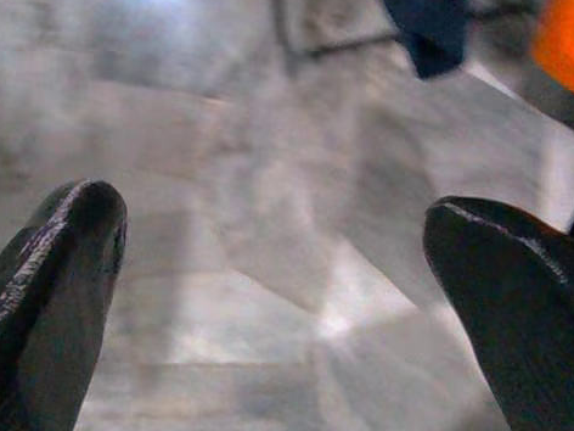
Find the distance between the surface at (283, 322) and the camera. 77.8 cm.
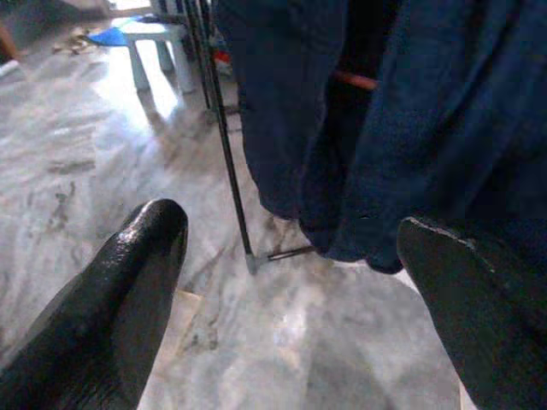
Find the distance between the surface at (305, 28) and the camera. 21.0 cm.
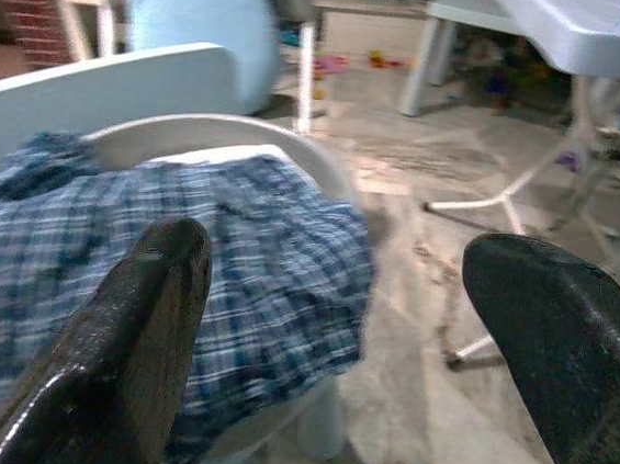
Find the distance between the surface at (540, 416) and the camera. 7.7 cm.
